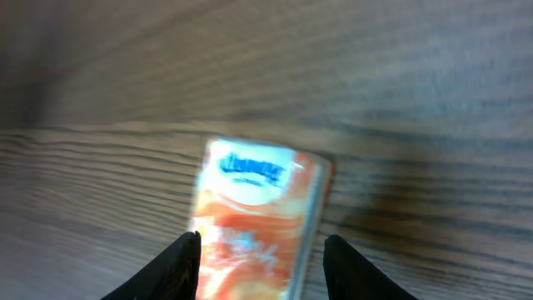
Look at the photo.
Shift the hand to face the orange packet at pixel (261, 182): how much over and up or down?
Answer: left 0.001m, up 0.003m
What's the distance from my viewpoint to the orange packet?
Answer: about 0.128m
